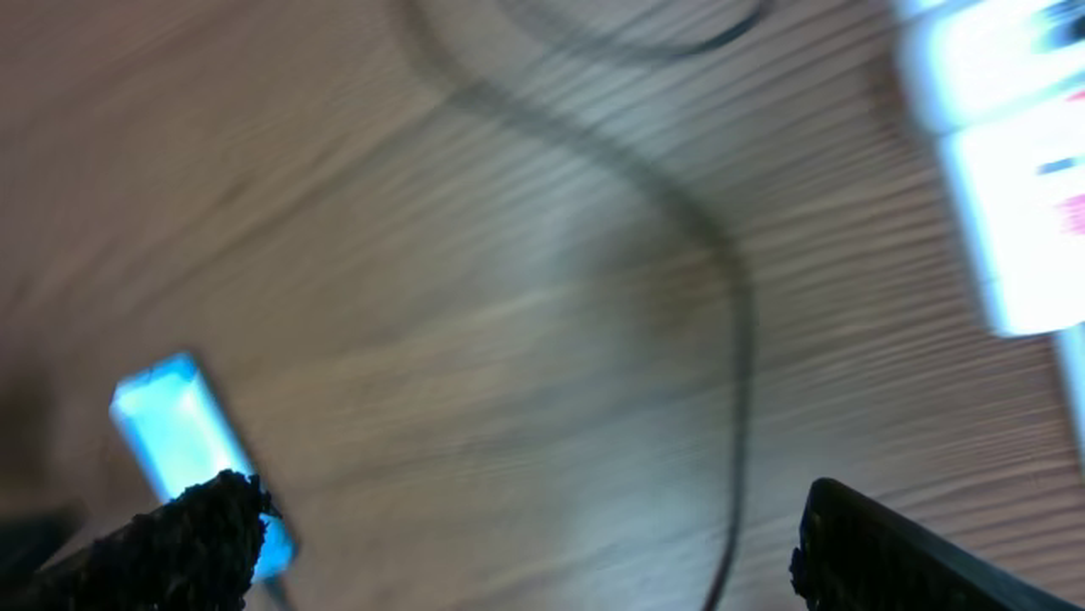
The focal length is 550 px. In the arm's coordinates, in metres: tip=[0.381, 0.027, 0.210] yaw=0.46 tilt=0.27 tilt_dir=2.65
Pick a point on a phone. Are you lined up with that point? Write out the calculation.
Phone: at (178, 435)
Spot straight below the gripper: (601, 286)
Error right in the image ≈ -0.281 m
Error up in the image ≈ -0.112 m
Image right, in the arm's axes = (cos(yaw), sin(yaw)) = (cos(0.46), sin(0.46)) = (0.896, 0.444)
Image up, in the arm's axes = (-sin(yaw), cos(yaw)) = (-0.444, 0.896)
Move = error right · image right + error up · image up = -0.281 · (0.896, 0.444) + (-0.112) · (-0.444, 0.896) = (-0.202, -0.225) m
Target = tip + move = (0.381, 0.027) + (-0.202, -0.225) = (0.179, -0.198) m
Distance to move = √((-0.202)² + (-0.225)²) = 0.302 m
Lined up (within 0.02 m)? 0.302 ≥ 0.02, so no
